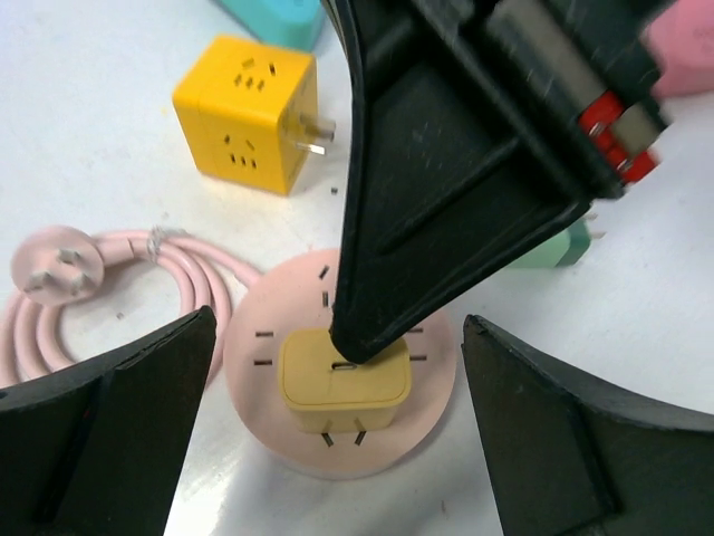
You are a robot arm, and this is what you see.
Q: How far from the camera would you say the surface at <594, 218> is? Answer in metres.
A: Maybe 0.265 m.
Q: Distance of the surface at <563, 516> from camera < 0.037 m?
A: No
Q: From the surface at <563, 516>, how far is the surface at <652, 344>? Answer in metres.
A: Looks like 0.189 m.
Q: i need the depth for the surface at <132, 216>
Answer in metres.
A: The depth is 0.250 m.
